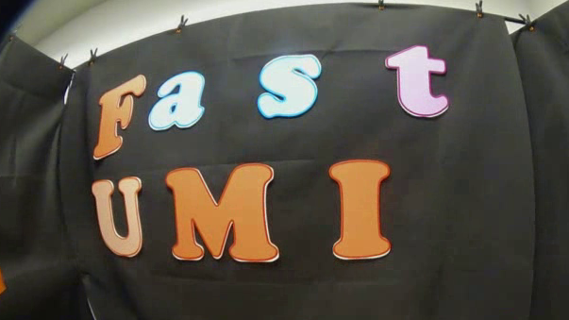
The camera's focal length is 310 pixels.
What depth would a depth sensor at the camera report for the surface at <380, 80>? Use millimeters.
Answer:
872 mm from the camera.
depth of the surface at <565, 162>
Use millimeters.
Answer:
Approximately 584 mm.
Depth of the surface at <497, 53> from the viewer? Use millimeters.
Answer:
About 798 mm.
